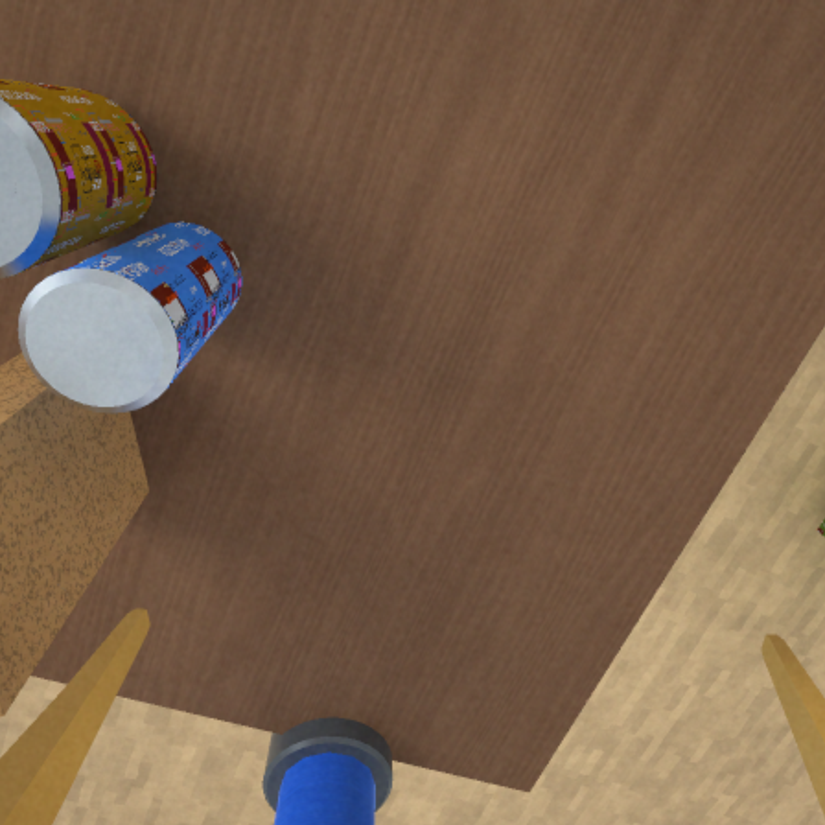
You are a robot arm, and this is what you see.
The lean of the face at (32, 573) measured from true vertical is 0 deg.
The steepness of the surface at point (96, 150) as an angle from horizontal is 90 deg.
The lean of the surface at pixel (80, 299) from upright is 90 deg.
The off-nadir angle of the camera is 21 deg.
